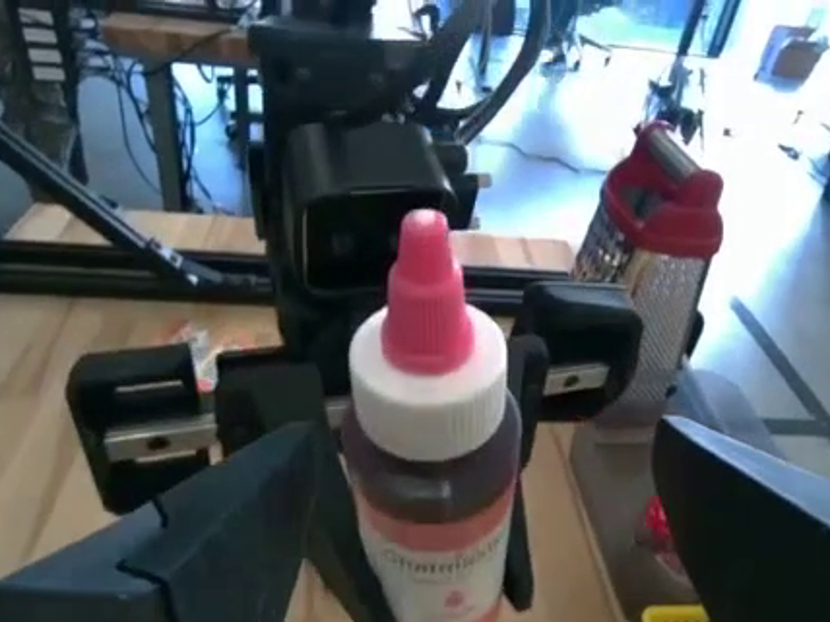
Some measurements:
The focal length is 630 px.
In the photo, the pink-capped bottle seen at (433,419) is found to the left of the gripper.
In gripper coordinates, the vertical delta from the gripper's pointing axis to the pink-capped bottle seen at (433,419) is 0.9 centimeters up.
From where the picture was taken, the pink-capped bottle seen at (433,419) is about 10.0 centimeters away.
